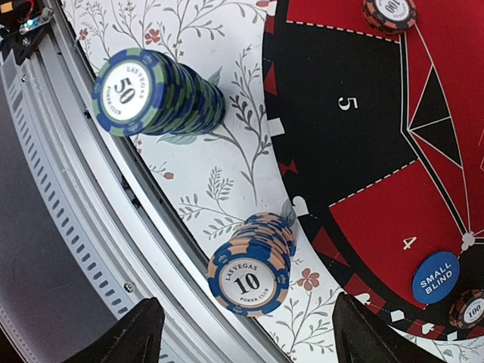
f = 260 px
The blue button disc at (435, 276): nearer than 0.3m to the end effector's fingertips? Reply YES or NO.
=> YES.
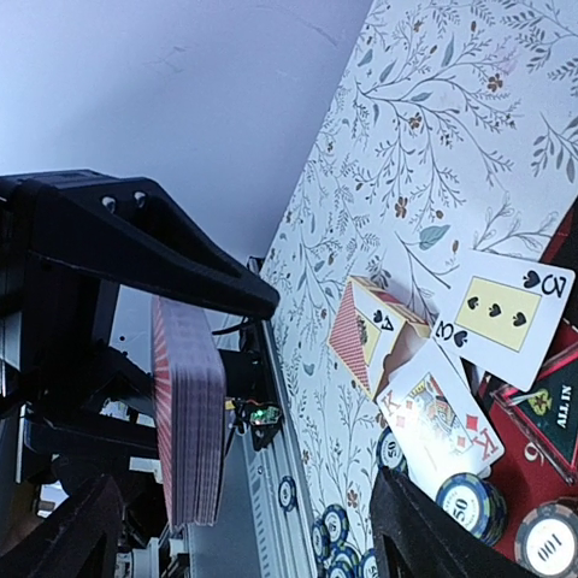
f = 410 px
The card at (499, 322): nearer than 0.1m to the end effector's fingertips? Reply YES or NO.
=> NO.
